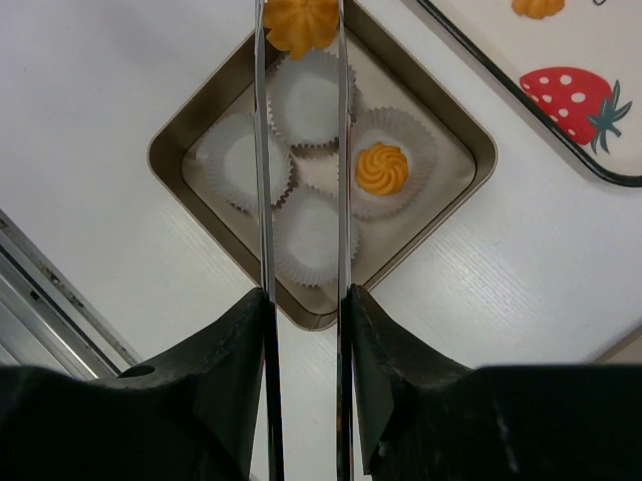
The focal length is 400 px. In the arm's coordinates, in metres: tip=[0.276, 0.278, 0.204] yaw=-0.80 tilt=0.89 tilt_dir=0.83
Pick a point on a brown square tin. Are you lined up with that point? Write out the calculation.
Brown square tin: pixel (165, 160)
Where the gripper would land if lowered straight down: (334, 271)
Error right in the image ≈ -0.126 m
Error up in the image ≈ 0.086 m
Image right, in the arm's axes = (cos(yaw), sin(yaw)) = (cos(-0.80), sin(-0.80)) = (0.697, -0.717)
Image up, in the arm's axes = (-sin(yaw), cos(yaw)) = (0.717, 0.697)
Move = error right × image right + error up × image up = -0.126 × (0.697, -0.717) + 0.086 × (0.717, 0.697) = (-0.026, 0.150) m
New position = tip + move = (0.276, 0.278) + (-0.026, 0.150) = (0.250, 0.428) m
Distance to move = √((-0.026)² + 0.150²) = 0.152 m
Lined up (within 0.02 m)? 0.152 ≥ 0.02, so no
